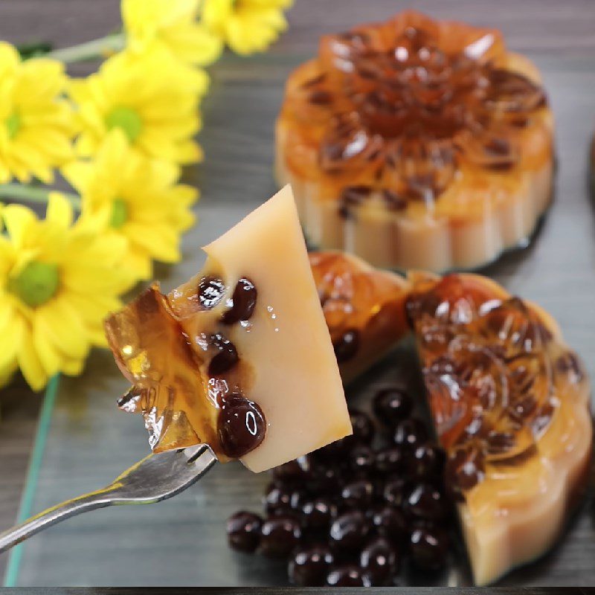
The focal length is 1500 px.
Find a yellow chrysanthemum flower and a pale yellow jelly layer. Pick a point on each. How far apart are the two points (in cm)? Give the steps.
Yellow chrysanthemum flower: at (133, 202), depth ≈ 39.2 cm
Pale yellow jelly layer: at (280, 334), depth ≈ 28.1 cm
Offset in the image plane ≈ 5.1 cm
Depth offset = 39.2 - 28.1 = 11.1 cm
Straight-line distance = √(offset in the image plane² + depth offset²) = √(5.1² + 11.1²) = 12.2 cm
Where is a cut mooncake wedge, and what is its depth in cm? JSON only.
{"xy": [503, 416], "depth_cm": 34.9}
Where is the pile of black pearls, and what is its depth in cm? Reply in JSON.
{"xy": [356, 503], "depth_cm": 35.2}
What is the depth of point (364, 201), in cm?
40.4
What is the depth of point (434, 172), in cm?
40.1
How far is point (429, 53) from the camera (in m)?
0.416
